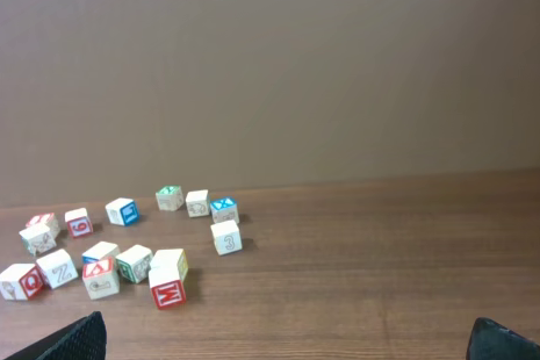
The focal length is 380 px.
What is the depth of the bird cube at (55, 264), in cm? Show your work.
Actual size ~ 3.5 cm
Edges: (51, 255), (64, 282)
Apparent size = sqrt((64 - 51)**2 + (282 - 255)**2) = 30 px
Distance = focal length * actual size / apparent size = 380 * 3.5 / 30 = 44.3 cm
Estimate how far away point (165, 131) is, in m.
0.60
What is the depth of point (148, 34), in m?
0.54
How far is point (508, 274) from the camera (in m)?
0.38
